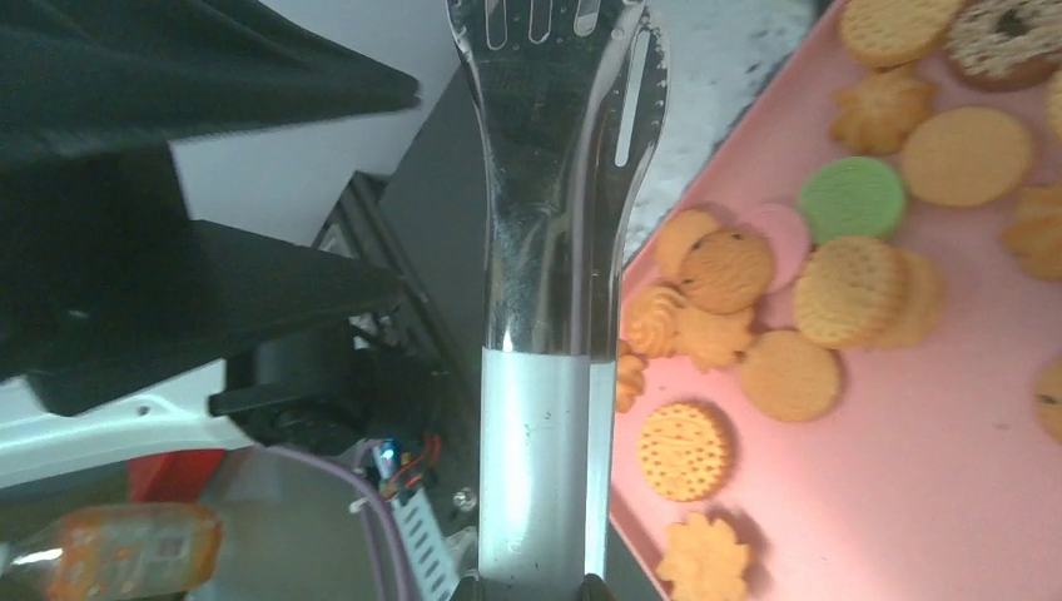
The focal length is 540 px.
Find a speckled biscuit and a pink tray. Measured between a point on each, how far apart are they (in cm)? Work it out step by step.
Speckled biscuit: pixel (849, 293), depth ≈ 21.5 cm
Pink tray: pixel (894, 500), depth ≈ 21.0 cm
Offset across the image ≈ 8.2 cm
Depth offset = 21.5 - 21.0 = 0.5 cm
Total distance = √(offset across the image² + depth offset²) = √(8.2² + 0.5²) = 8.2 cm
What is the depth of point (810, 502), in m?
0.230
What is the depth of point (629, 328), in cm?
29.9
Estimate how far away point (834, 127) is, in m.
0.250
